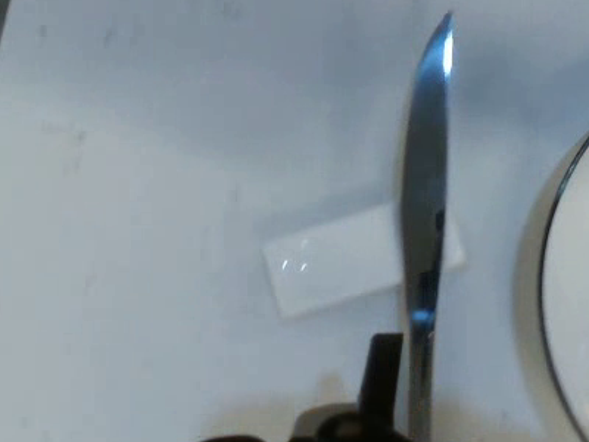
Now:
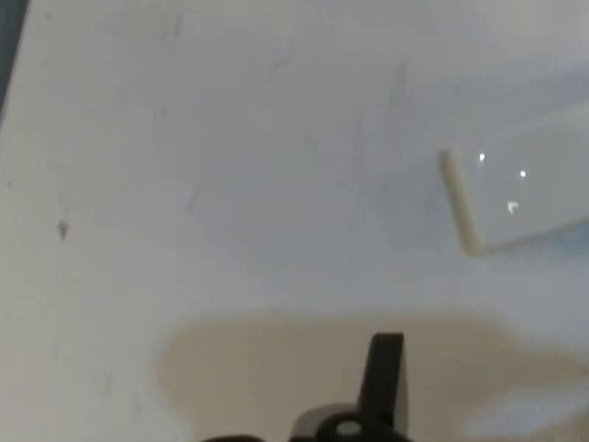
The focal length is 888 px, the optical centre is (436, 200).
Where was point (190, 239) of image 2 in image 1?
[83, 316]
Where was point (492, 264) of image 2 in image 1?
[297, 329]
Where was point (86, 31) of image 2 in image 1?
[12, 168]
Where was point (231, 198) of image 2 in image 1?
[113, 285]
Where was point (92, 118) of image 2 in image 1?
[15, 230]
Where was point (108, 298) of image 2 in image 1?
[24, 360]
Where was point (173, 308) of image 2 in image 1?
[70, 366]
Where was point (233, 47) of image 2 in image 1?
[116, 178]
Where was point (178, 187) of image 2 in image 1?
[76, 279]
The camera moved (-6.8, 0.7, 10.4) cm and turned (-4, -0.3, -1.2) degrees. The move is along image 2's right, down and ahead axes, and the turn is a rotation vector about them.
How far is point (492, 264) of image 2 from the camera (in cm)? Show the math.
In image 1: (297, 329)
Lens distortion: small
Without the rotation = (297, 329) rotated by (4, 0.3, 1.2) degrees = (301, 263)
Parallax in x = 301 − 492 = -191 px
Pixels from centre = 301 − 436 = -135 px
Depth = (focal length × move right − pixels from centre × move ahead) ÷ parallax = (888 × (-6.8) − (-135) × 10.4) ÷ (-191) = (-6038.4 − (-1404)) ÷ (-191) = -4634.4 ÷ (-191) = 24.3 cm
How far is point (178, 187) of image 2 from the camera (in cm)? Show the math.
In image 1: (76, 279)
Lens distortion: small
Without the rotation = (76, 279) rotated by (4, 0.3, 1.2) degrees = (82, 209)
Parallax in x = 82 − 178 = -96 px
Pixels from centre = 82 − 436 = -354 px
Depth = (focal length × move right − pixels from centre × move ahead) ÷ parallax = (888 × (-6.8) − (-354) × 10.4) ÷ (-96) = (-6038.4 − (-3681.6)) ÷ (-96) = -2356.8 ÷ (-96) = 24.6 cm
